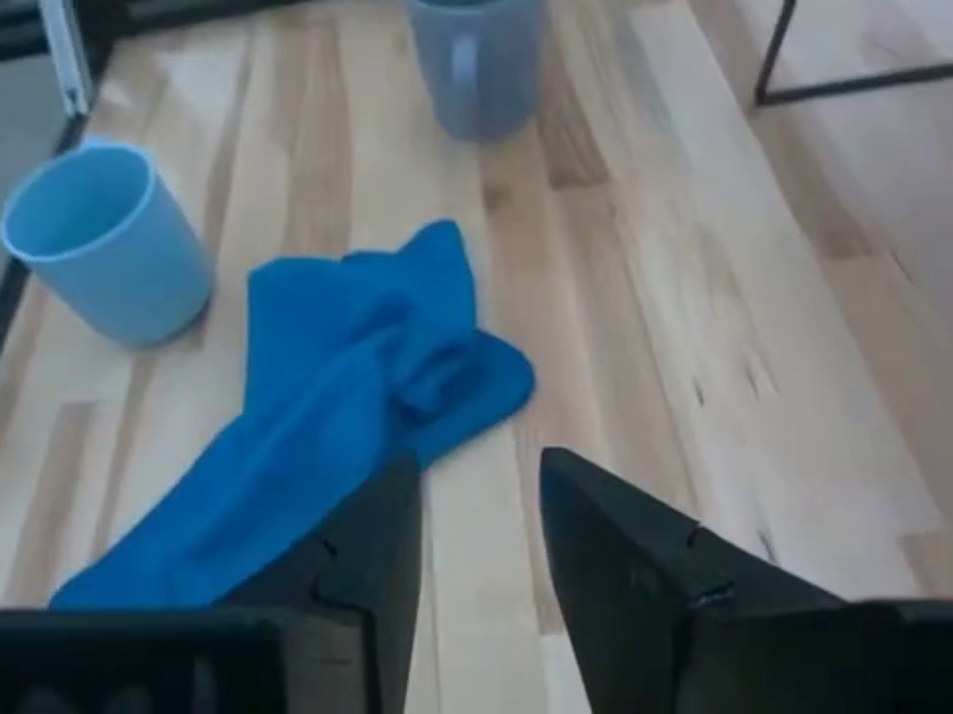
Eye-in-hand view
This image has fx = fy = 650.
> narrower than 30 millimeters, the light blue mug @ [136, 294]? (Y/N)
N
> Can you estimate how long the light blue mug @ [136, 294] is? No need to be exact.
Around 117 millimeters
> Give the depth of the grey-blue mug @ [477, 36] relative to the camera. No need to be exact.
Around 373 millimeters
